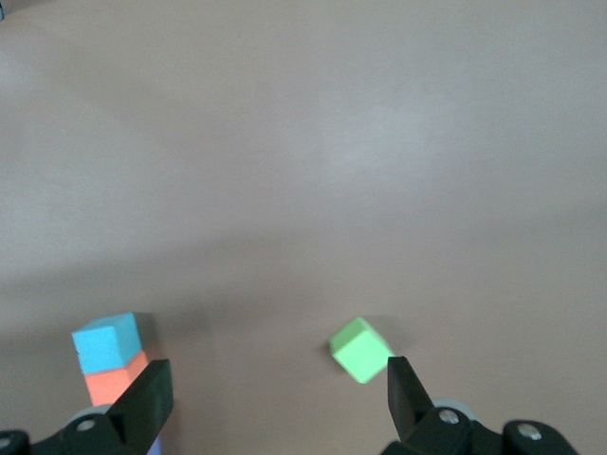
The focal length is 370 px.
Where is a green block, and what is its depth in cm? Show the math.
Location: (358, 348)
Edges: (342, 330), (380, 371)
Apparent size = sqrt((380 - 342)**2 + (371 - 330)**2) = 56 px
Physical size ~ 7.8 cm
Depth = focal length * physical size / apparent size = 370 * 7.8 / 56 = 51.5 cm
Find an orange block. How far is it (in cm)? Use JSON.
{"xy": [106, 386], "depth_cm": 49.8}
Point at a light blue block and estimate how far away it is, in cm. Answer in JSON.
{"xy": [108, 341], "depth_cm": 49.4}
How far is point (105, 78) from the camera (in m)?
0.519
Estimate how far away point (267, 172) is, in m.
0.535
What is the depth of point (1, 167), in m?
0.530
